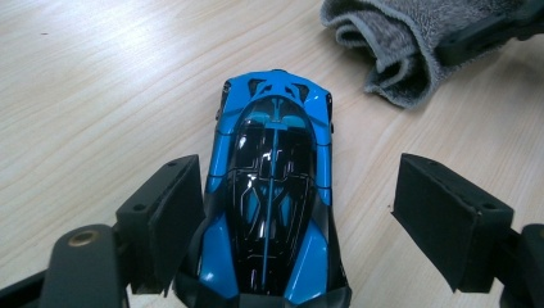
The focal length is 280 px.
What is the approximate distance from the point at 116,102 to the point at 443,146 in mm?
222

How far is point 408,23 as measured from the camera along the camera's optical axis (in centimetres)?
18.1

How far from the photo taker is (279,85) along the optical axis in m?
0.174

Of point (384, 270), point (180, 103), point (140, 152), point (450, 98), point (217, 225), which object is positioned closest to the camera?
point (217, 225)

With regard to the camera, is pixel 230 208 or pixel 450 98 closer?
pixel 230 208

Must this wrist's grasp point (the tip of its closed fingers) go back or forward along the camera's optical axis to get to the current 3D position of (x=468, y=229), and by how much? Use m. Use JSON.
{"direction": "back", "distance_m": 0.049}

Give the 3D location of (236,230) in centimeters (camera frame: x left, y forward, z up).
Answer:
(1.5, 12.0, -3.3)

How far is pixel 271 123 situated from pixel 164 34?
0.140 metres

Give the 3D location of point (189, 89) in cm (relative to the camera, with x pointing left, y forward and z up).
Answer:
(5.8, 19.5, 4.6)

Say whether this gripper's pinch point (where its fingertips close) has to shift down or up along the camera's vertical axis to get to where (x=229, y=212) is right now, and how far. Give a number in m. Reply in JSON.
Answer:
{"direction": "down", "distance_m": 0.018}

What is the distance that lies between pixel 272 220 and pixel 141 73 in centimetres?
14.9

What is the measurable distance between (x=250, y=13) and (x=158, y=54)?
0.295ft

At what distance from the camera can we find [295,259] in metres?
0.116

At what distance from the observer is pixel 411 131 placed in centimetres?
19.3

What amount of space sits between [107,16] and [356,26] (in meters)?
0.198

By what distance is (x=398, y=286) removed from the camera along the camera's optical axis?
0.463 ft

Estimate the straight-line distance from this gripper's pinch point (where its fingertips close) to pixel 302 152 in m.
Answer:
0.027

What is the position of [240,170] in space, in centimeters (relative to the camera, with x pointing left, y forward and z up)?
(1.5, 13.2, -0.7)

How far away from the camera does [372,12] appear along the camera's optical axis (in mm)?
187

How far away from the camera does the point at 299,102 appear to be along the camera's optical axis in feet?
0.544

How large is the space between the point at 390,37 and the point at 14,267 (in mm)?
243

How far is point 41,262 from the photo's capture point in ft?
0.436

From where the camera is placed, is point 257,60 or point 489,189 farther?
point 257,60

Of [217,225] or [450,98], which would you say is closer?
[217,225]

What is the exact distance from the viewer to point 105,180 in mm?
156

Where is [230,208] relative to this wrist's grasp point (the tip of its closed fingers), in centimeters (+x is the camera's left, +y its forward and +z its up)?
(2.8, 1.1, -1.7)

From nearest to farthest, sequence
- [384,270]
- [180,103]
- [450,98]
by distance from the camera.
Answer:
[384,270] < [180,103] < [450,98]
